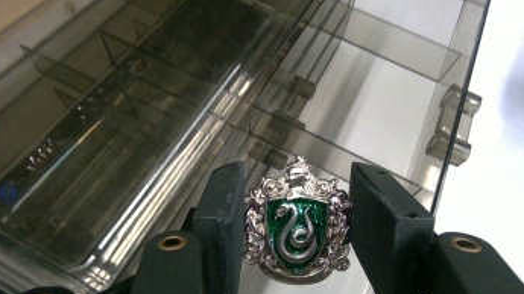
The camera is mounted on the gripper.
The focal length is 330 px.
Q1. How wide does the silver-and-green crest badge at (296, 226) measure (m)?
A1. Looks like 0.028 m.

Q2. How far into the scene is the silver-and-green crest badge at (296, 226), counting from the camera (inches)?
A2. Roughly 3.4 in from the viewpoint.

